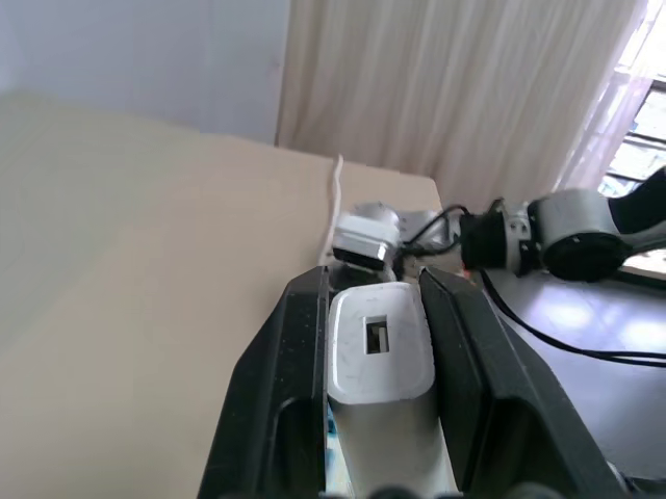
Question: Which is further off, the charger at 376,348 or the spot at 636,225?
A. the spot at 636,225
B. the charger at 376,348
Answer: A.

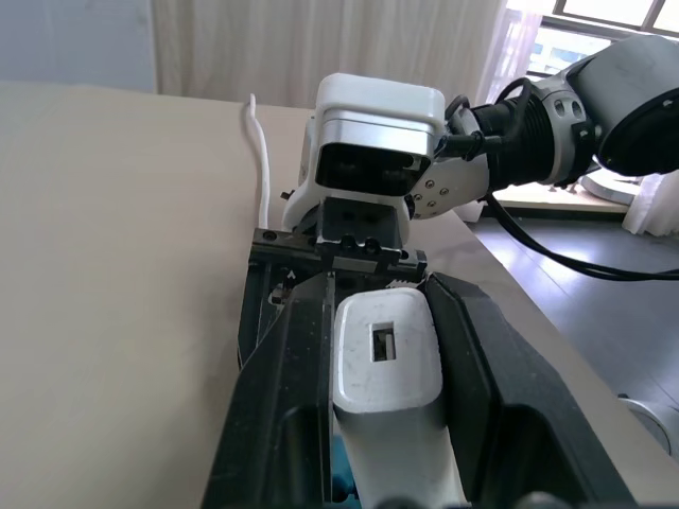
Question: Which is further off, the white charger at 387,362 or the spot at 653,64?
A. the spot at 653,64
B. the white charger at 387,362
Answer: A.

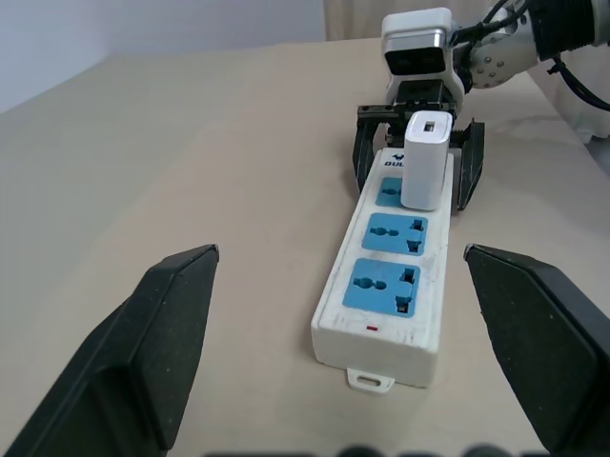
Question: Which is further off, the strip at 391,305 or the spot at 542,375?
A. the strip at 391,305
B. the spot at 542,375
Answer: A.

